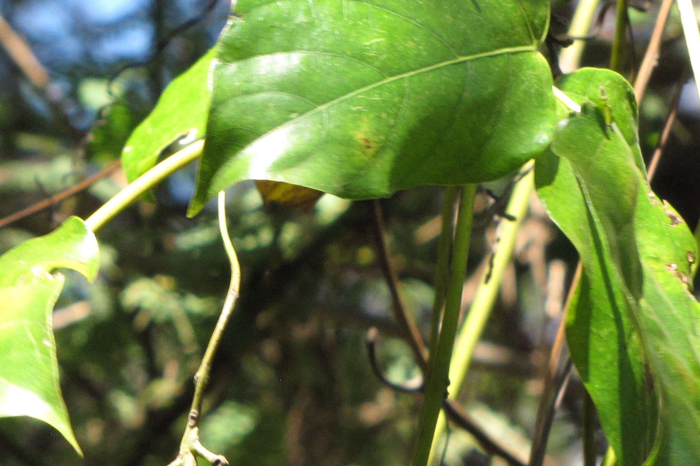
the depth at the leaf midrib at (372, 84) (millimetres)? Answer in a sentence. That's 239 mm.
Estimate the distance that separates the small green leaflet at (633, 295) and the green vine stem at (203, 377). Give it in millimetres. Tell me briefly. Roughly 86 mm.
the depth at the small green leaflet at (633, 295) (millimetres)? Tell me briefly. 241 mm from the camera.
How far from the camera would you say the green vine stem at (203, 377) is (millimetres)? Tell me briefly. 253 mm or so.
